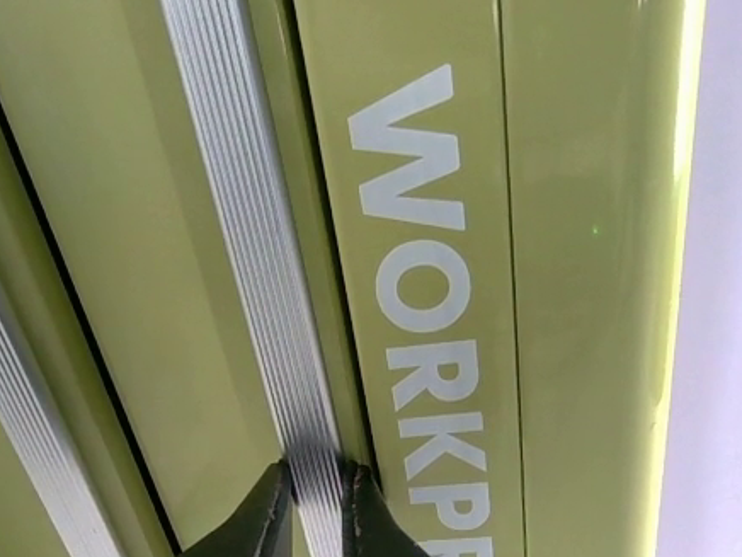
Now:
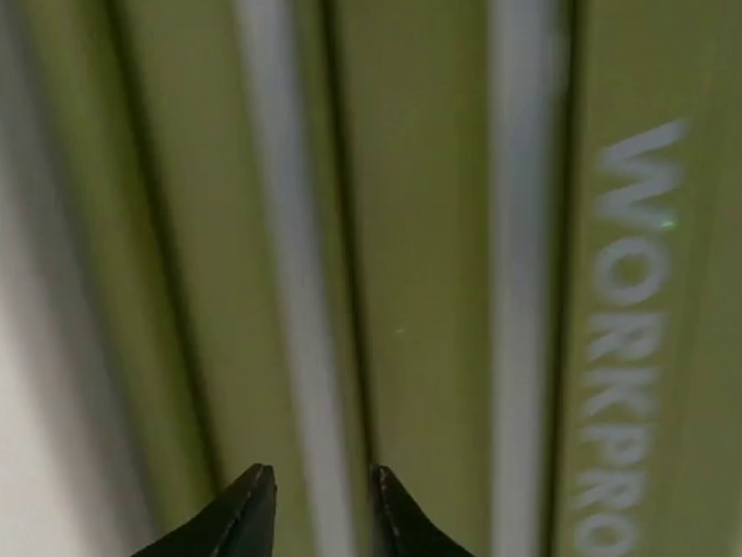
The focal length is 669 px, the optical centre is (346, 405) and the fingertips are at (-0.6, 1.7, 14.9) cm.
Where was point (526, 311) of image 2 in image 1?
[302, 354]
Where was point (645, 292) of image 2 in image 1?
[449, 313]
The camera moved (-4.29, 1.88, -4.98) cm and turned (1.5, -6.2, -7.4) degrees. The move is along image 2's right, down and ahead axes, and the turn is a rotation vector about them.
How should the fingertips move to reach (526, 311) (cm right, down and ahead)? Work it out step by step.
In image 1: (302, 354)
Lens distortion: small
With the camera's turn undone = (302, 354) rotated by (-1.5, 6.2, 7.4) degrees = (380, 371)
Parallax in x = 380 - 526 = -146 px
Pixels from centre = 380 - 346 = 34 px
Depth = (focal length · move right - pixels from centre · move ahead) / parallax = (669 · (-4.29) - 34 · (-4.98)) / (-146) = (-2870.01 - (-169.32)) / (-146) = -2700.69 / (-146) = 18.5 cm
Right of the camera = (x - centre x) · depth / focal length = (526 - 346) · 18.5 / 669 = 5.0 cm
Down from the camera = (y - centre y) · depth / focal length = (311 - 405) · 18.5 / 669 = -2.6 cm
From the fingertips = (right, down, depth) - fingertips = (5.0, -2.6, 18.5) - (-0.6, 1.7, 14.9) = (5.6, -4.3, 3.6) cm
Is that point where the fingertips would close? no
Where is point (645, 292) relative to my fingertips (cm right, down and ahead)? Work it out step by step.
In image 1: (449, 313)
Lens distortion: small
With the camera's turn undone = (449, 313) rotated by (-1.5, 6.2, 7.4) degrees = (534, 348)
Parallax in x = 534 - 645 = -111 px
Pixels from centre = 534 - 346 = 188 px
Depth = (focal length · move right - pixels from centre · move ahead) / parallax = (669 · (-4.29) - 188 · (-4.98)) / (-111) = (-2870.01 - (-936.24)) / (-111) = -1933.77 / (-111) = 17.4 cm
Right of the camera = (x - centre x) · depth / focal length = (645 - 346) · 17.4 / 669 = 7.8 cm
Down from the camera = (y - centre y) · depth / focal length = (292 - 405) · 17.4 / 669 = -2.9 cm
From the fingertips = (right, down, depth) - fingertips = (7.8, -2.9, 17.4) - (-0.6, 1.7, 14.9) = (8.4, -4.6, 2.5) cm
Is that point where the fingertips would close? no
